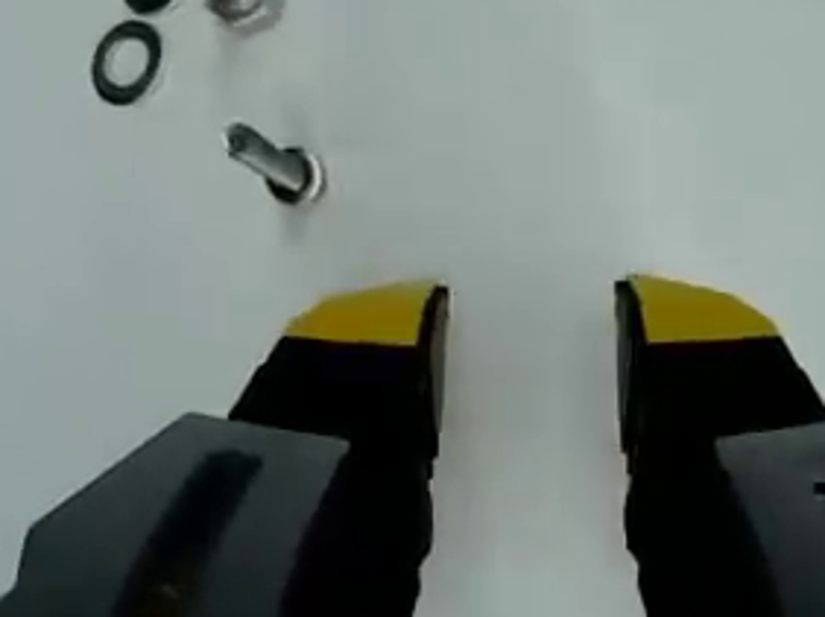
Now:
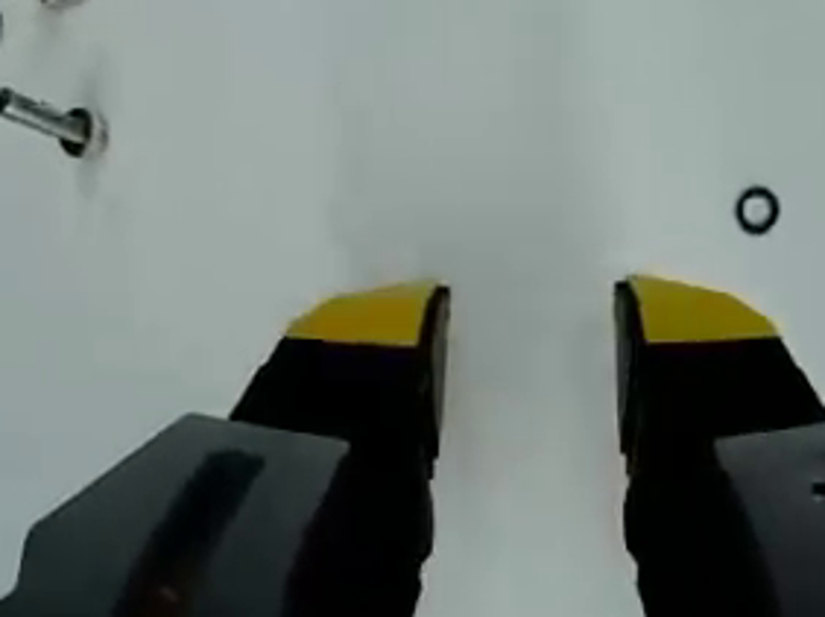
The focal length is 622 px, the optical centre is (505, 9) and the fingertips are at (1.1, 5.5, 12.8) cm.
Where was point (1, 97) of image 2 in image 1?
[237, 138]
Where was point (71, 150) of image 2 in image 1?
[281, 194]
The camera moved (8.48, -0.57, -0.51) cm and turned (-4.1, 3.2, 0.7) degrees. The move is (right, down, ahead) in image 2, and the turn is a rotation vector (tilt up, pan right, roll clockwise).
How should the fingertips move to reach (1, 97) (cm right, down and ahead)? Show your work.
Match in image 1: (237, 138)
Lens distortion: too large to triangulate
Depth ≈ 15.2 cm
Right of the camera ≈ -16.5 cm
Down from the camera ≈ 2.9 cm
Offset = (right, down, depth) - fingertips = (-16.5, 2.9, 15.2) - (1.1, 5.5, 12.8) = (-17.6, -2.6, 2.4) cm
Between the fingers? no
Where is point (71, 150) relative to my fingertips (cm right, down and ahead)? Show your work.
Match in image 1: (281, 194)
Lens distortion: too large to triangulate
Depth ≈ 19.5 cm
Right of the camera ≈ -17.0 cm
Down from the camera ≈ 5.5 cm
Offset = (right, down, depth) - fingertips = (-17.0, 5.5, 19.5) - (1.1, 5.5, 12.8) = (-18.1, 0.0, 6.7) cm
Between the fingers? no
